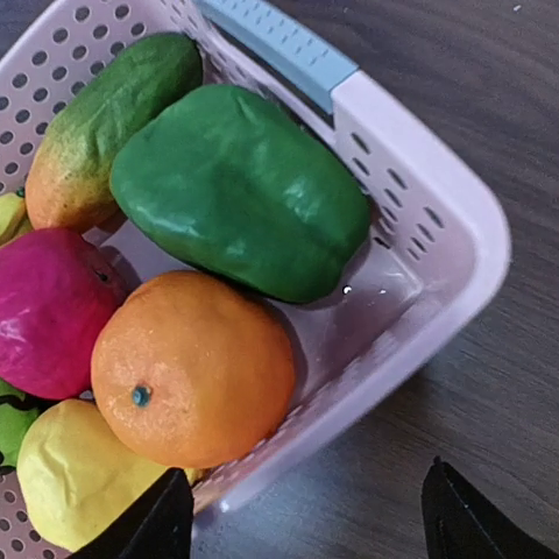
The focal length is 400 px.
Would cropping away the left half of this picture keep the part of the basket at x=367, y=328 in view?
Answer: yes
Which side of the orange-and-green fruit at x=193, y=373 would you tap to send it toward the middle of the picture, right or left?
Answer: left
